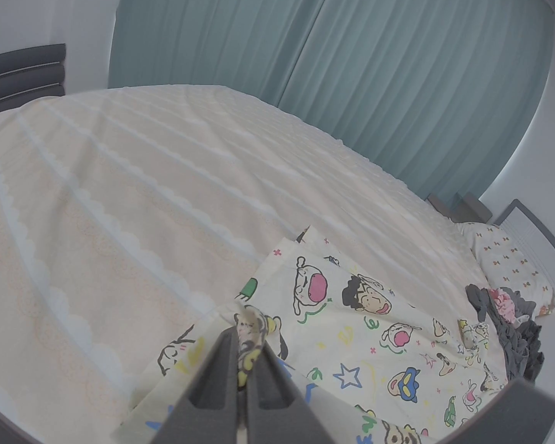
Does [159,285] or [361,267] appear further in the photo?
[361,267]

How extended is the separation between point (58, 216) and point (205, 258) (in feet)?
0.50

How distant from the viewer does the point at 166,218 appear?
181mm

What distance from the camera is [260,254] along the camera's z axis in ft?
0.67

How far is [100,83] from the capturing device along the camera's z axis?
1.13 m

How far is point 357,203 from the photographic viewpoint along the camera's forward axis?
446mm

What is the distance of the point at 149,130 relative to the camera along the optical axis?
0.30 metres

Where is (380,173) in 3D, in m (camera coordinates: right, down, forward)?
(0.490, -0.225, 0.901)

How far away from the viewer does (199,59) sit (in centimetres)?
110.5

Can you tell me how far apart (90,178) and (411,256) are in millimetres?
557

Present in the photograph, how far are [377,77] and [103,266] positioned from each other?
4.959ft

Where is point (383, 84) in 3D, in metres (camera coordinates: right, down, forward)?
(0.689, -0.839, 1.048)

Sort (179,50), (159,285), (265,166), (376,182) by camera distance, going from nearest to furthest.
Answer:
(159,285), (265,166), (376,182), (179,50)

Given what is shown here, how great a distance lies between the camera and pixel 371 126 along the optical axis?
121.1 cm

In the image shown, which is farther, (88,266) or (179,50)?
(179,50)

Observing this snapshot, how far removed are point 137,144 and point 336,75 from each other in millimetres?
1288

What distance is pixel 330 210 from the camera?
1.153 ft

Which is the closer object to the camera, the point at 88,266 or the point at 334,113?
the point at 88,266

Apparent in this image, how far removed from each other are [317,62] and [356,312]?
1.38m

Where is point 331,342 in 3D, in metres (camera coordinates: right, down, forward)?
(0.051, 0.105, 0.160)

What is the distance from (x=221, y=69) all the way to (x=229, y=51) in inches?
5.41

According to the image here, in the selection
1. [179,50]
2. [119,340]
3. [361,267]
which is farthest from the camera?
[179,50]

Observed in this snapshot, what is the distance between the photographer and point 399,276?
305 mm
